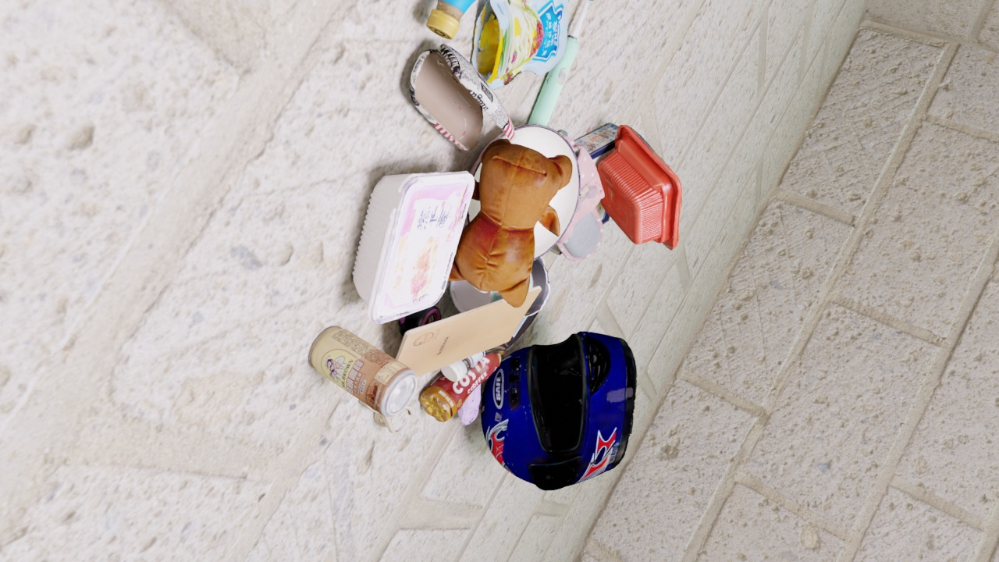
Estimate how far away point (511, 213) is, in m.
0.817
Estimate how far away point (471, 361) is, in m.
1.077
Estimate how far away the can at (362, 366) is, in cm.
79.8
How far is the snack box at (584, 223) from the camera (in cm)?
121.6
